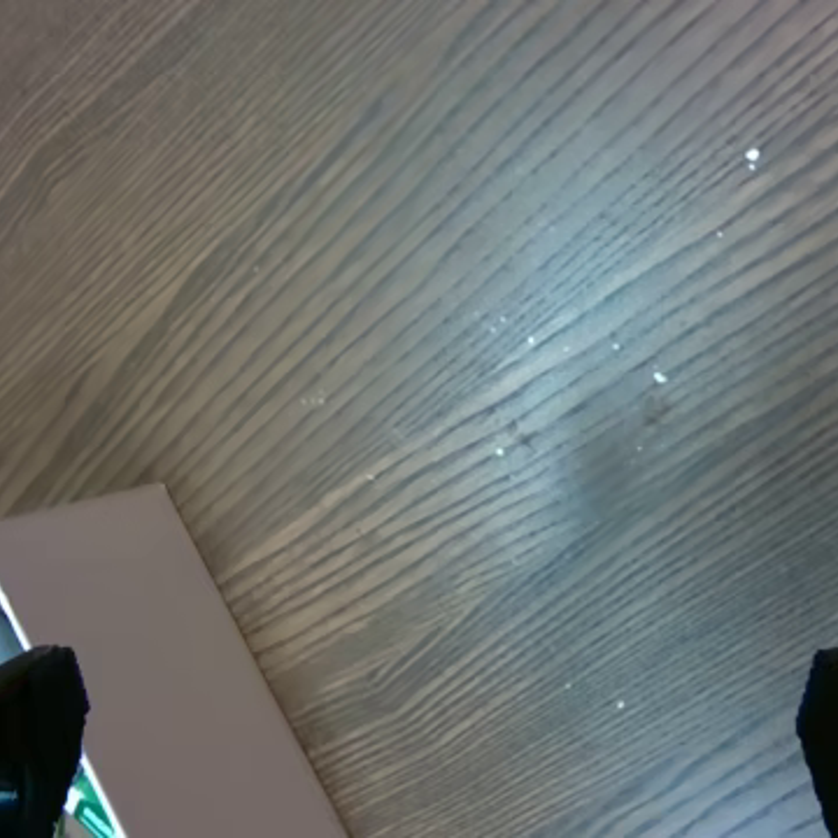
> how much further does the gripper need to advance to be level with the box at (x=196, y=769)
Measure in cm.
Looks like 13.2 cm.
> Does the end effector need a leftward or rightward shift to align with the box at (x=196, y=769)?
For the box at (x=196, y=769), it's left.
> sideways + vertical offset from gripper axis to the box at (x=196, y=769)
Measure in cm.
Shift 9.0 cm left and 17.0 cm down.
